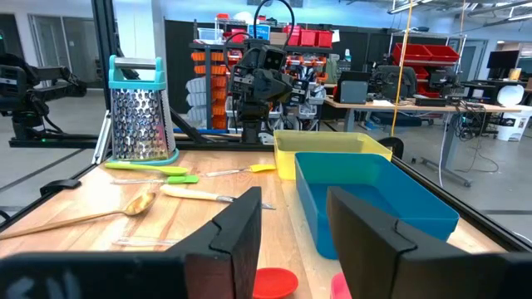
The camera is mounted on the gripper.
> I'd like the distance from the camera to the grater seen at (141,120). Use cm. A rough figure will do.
about 61cm
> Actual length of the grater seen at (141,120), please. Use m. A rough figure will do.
about 0.23m
